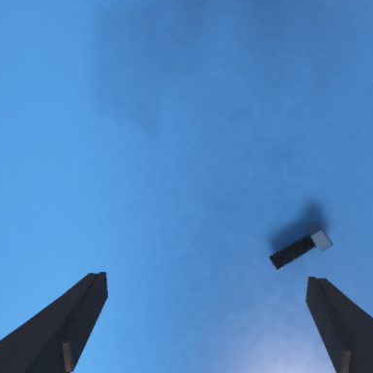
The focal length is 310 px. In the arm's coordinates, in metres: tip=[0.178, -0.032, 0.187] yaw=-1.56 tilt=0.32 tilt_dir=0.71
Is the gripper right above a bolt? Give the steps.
Bolt: pixel (302, 246)
Spot straight below the gripper: (237, 226)
Error right in the image ≈ 0.041 m
Error up in the image ≈ -0.006 m
Image right, in the arm's axes = (cos(yaw), sin(yaw)) = (cos(-1.56), sin(-1.56)) = (0.011, -1.000)
Image up, in the arm's axes = (-sin(yaw), cos(yaw)) = (1.000, 0.011)
Move = error right · image right + error up · image up = 0.041 · (0.011, -1.000) + (-0.006) · (1.000, 0.011) = (-0.006, -0.041) m
Goal = tip + move = (0.178, -0.032) + (-0.006, -0.041) = (0.172, -0.073) m
Length of the move = √((-0.006)² + (-0.041)²) = 0.041 m
Lined up (within 0.02 m)? 0.041 ≥ 0.02, so no
